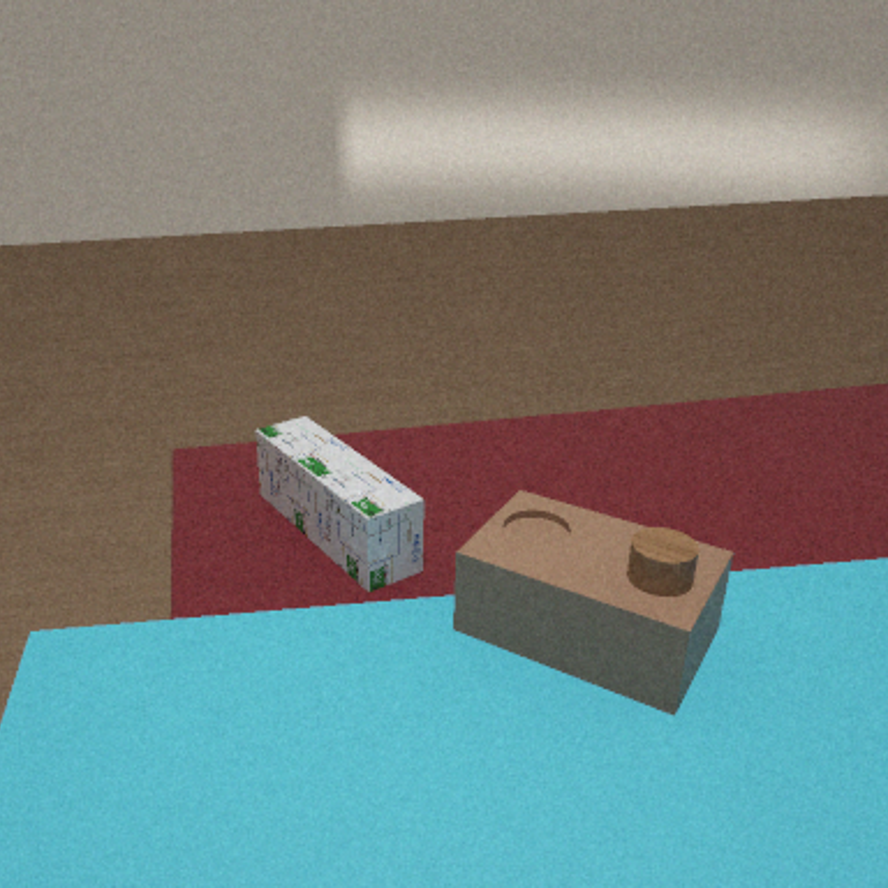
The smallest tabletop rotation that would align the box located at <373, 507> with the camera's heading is 38°.
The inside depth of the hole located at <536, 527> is 0.005 m.
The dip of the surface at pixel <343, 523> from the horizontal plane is 90°.
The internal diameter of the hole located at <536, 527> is 0.041 m.
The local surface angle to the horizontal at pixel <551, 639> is 90°.
